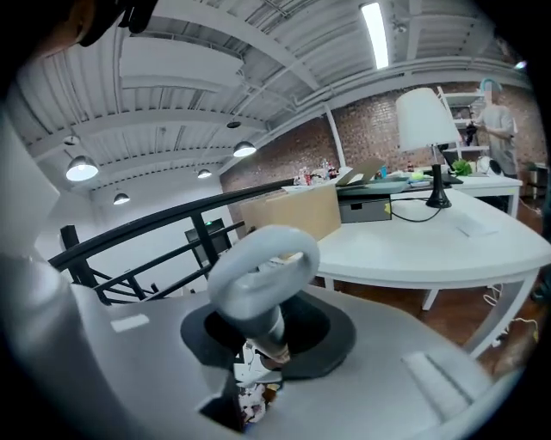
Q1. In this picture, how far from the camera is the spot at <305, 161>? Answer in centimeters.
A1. 316.7 centimeters or so.

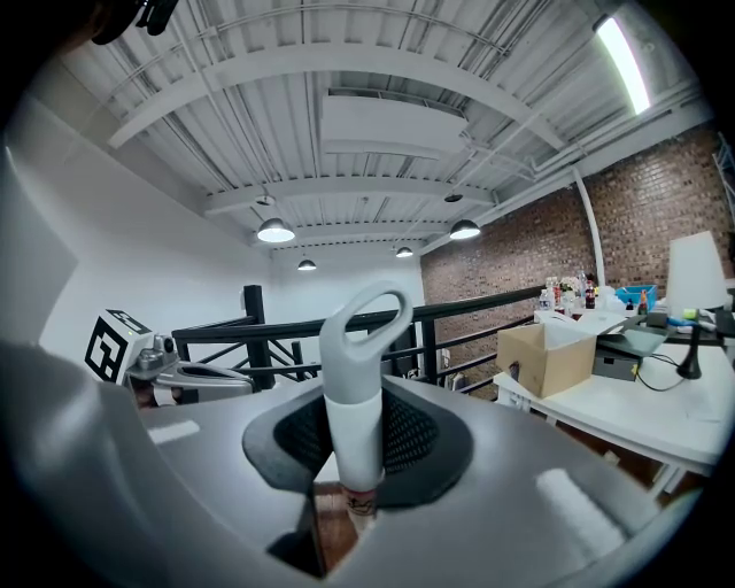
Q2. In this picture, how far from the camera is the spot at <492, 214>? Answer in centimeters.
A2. 312.8 centimeters or so.

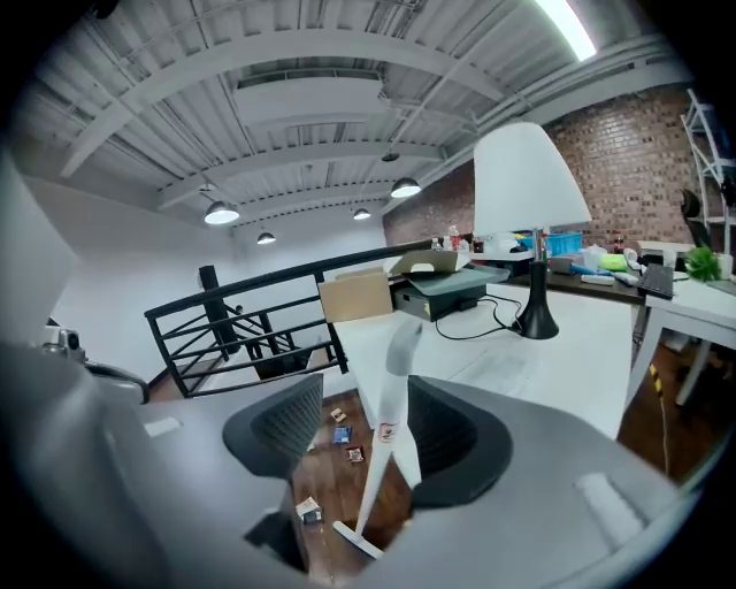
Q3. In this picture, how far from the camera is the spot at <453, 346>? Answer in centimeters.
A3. 29.5 centimeters or so.

